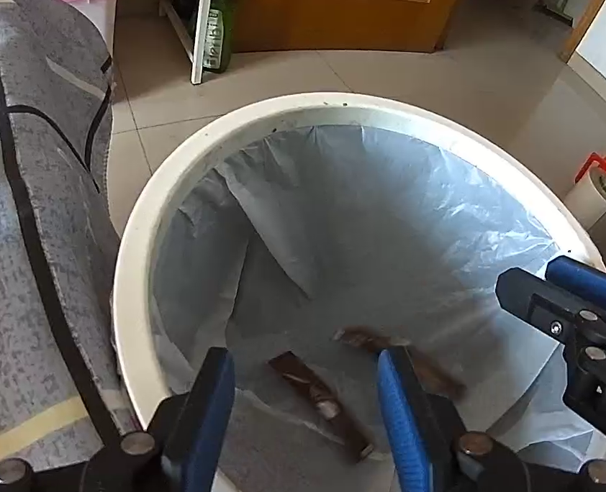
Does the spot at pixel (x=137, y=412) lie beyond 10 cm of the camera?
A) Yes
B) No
A
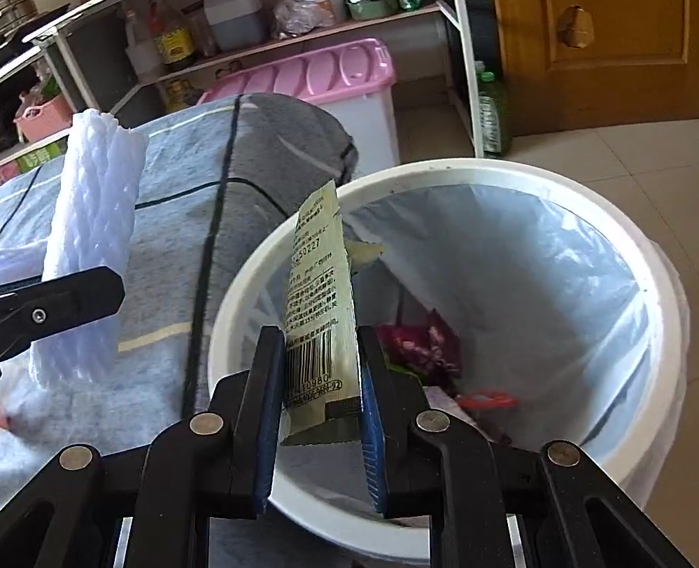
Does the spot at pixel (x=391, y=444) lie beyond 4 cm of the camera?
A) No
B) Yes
B
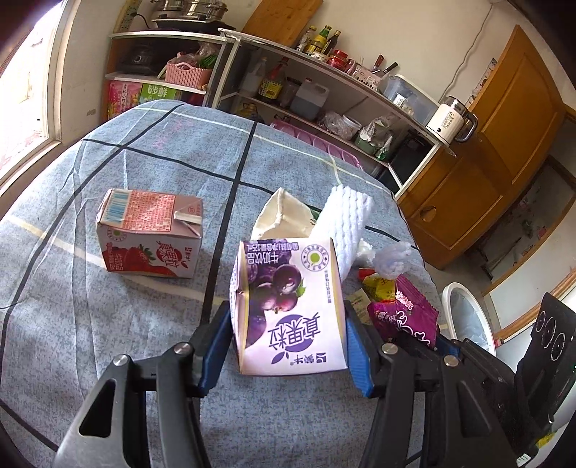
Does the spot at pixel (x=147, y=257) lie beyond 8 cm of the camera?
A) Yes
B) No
A
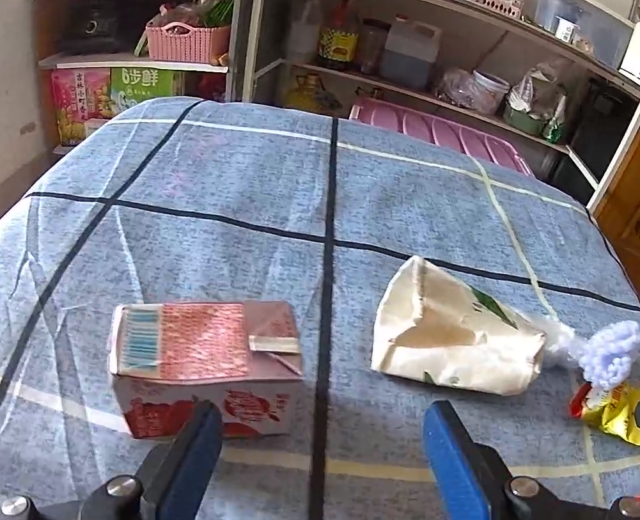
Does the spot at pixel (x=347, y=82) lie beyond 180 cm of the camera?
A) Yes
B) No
B
